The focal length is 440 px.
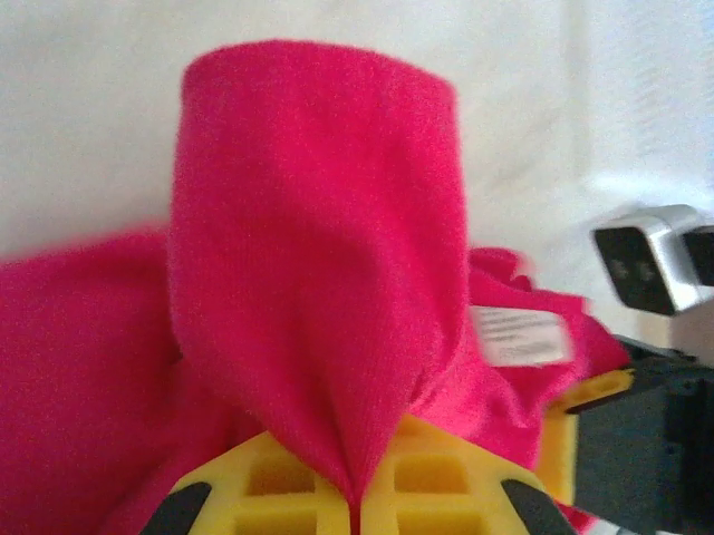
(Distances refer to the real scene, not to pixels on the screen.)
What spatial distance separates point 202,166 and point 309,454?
0.048 meters

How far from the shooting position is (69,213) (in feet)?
0.416

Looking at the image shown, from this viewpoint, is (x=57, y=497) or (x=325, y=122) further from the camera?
(x=57, y=497)

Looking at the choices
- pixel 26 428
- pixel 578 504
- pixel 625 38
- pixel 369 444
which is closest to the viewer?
pixel 369 444

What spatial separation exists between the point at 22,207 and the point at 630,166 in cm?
65.5

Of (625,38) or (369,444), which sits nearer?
(369,444)

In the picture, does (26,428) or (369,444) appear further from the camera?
(26,428)

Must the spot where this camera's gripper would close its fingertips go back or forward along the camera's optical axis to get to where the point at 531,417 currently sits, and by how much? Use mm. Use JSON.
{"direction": "forward", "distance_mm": 41}

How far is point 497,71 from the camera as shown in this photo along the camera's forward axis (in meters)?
0.320

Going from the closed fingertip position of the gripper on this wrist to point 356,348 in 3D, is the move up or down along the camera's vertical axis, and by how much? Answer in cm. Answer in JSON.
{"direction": "up", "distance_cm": 2.3}

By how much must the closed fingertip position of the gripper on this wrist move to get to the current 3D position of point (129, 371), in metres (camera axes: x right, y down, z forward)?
(-0.070, -0.003, 0.043)

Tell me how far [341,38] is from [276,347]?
18.6cm

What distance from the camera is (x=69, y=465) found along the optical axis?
12.7 centimetres

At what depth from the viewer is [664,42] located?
1.873ft

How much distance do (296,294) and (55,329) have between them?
0.096 m

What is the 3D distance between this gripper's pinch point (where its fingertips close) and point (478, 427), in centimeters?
4.7

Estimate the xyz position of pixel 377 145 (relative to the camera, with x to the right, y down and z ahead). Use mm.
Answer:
(4, -20, 71)

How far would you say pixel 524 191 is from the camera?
0.346 meters

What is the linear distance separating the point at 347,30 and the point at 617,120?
18.19 inches

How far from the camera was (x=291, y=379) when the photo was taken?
0.068 m

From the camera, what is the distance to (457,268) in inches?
2.98

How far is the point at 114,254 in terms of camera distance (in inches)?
5.32

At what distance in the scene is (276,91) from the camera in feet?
0.219

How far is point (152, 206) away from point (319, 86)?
0.098 meters

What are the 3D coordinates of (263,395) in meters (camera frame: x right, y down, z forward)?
(-0.013, 0.019, 0.066)

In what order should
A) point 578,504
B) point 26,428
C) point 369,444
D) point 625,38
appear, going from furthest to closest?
point 625,38 → point 578,504 → point 26,428 → point 369,444

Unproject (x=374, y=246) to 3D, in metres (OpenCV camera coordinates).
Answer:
(0.004, -0.003, 0.069)
